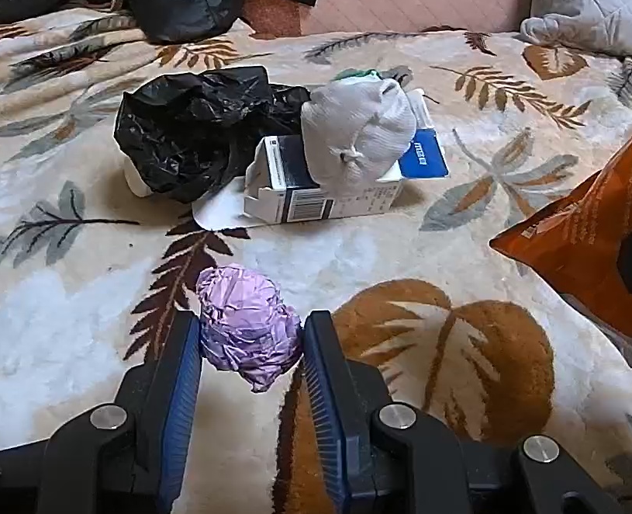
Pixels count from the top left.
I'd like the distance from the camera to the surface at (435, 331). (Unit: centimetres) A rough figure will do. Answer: about 22 centimetres
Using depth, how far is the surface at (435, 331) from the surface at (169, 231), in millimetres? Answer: about 156 millimetres
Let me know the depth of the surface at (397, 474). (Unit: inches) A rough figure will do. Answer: about 3 inches
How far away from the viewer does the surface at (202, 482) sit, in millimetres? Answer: about 155 millimetres
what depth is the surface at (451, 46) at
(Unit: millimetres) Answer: about 551 millimetres
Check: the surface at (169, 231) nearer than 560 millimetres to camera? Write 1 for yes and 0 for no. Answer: 1
